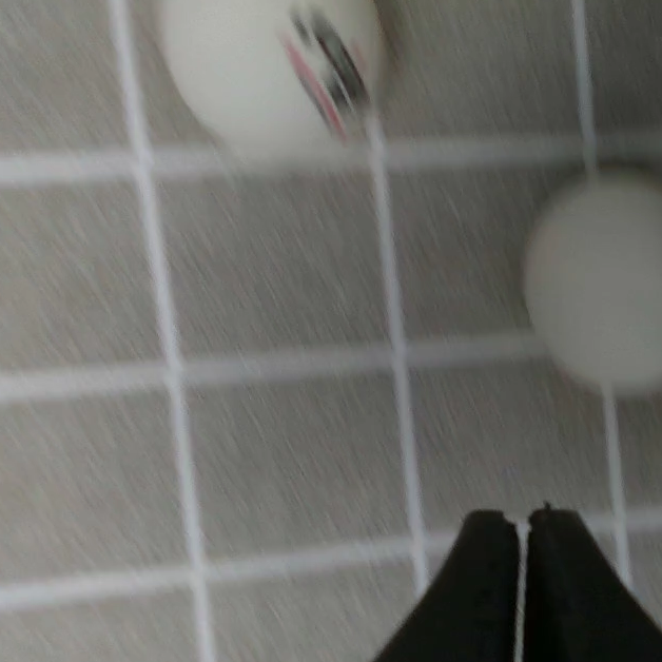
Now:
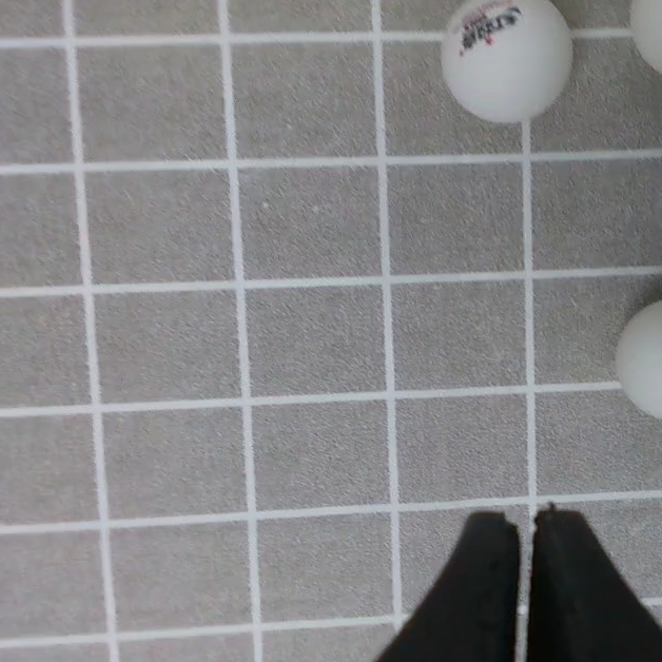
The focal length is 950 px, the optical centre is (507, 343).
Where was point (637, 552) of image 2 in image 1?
hidden
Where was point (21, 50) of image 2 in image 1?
out of view
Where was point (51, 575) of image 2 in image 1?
out of view
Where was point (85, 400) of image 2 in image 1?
out of view
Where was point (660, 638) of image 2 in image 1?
on the gripper
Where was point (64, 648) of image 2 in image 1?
out of view
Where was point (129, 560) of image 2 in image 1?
out of view
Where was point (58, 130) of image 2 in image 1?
out of view
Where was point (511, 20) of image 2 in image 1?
out of view
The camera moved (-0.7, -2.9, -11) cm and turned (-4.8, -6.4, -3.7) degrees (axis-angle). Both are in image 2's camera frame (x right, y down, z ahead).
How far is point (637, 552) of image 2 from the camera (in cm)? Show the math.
Match in image 1: hidden, so can't triangulate
Depth by eye ~ 33.5 cm
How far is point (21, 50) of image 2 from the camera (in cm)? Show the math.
Match in image 1: out of view, so can't triangulate
Depth by eye ~ 29.8 cm
